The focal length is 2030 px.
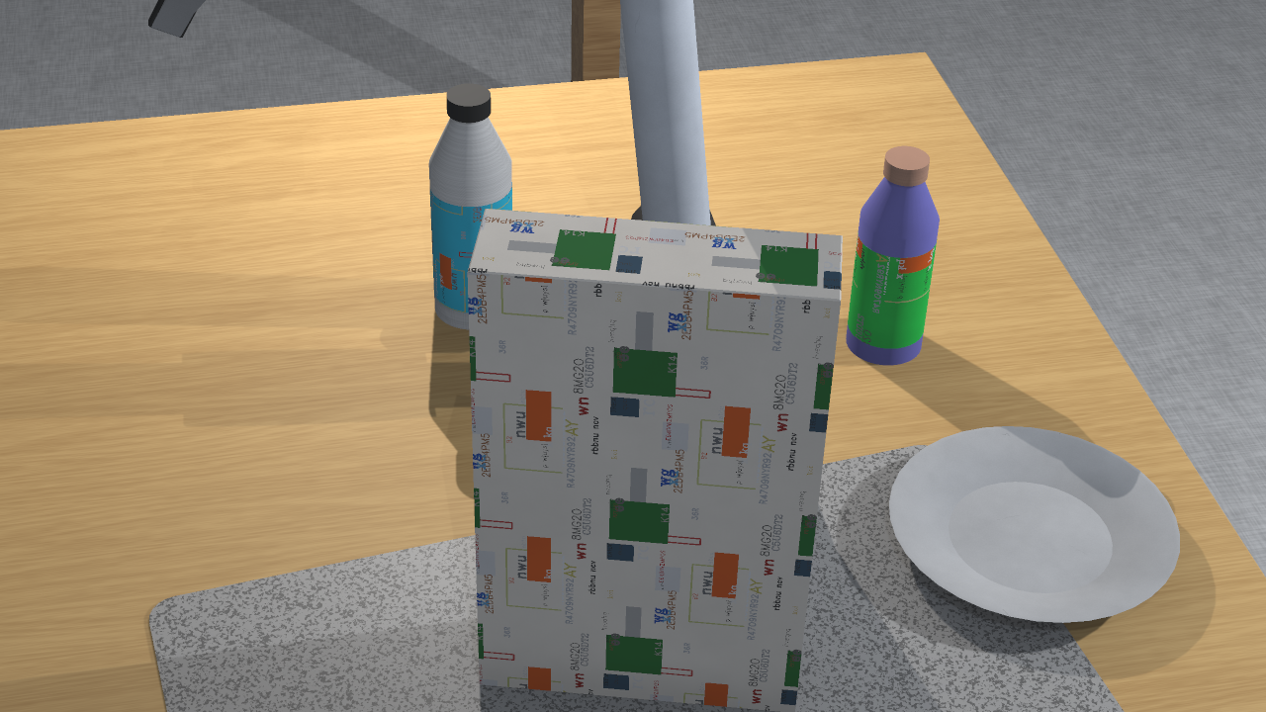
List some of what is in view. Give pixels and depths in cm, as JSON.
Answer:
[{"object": "plate", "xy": [1035, 524], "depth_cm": 130.3}]

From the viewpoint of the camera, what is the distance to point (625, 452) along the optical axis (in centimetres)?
106.6

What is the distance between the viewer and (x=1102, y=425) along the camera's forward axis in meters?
1.39

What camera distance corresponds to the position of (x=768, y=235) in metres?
1.03

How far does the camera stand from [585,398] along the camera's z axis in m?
1.05

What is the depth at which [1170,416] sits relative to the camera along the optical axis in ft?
8.13

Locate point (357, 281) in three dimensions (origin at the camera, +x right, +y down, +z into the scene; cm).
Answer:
(-20.4, -5.5, 150.1)

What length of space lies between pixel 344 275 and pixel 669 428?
519mm

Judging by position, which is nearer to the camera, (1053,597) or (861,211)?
(1053,597)

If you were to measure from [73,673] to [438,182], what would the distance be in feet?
1.36

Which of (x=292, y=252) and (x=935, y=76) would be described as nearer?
(x=292, y=252)

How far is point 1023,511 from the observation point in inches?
51.67

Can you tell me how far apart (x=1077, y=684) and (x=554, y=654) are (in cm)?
31.1

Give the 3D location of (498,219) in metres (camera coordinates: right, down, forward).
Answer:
(-0.069, -0.070, 1.040)

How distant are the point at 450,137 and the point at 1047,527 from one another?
47.4 cm

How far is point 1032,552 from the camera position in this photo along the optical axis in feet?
4.21

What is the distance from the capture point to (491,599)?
1.14 metres

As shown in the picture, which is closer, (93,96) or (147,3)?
(93,96)
